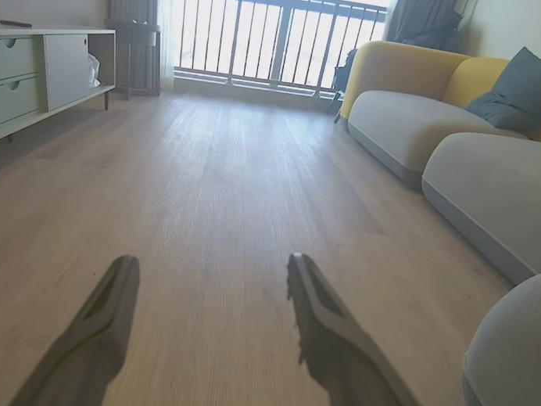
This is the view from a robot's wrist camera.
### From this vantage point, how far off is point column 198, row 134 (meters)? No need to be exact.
~2.21 m

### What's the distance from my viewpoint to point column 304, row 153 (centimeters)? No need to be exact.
~220 cm

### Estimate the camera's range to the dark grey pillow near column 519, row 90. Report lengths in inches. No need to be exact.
~73 in

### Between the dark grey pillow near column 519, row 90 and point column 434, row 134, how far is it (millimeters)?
~463 mm

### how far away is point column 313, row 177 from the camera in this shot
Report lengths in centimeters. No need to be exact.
~185 cm

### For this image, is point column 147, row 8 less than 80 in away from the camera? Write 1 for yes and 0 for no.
0

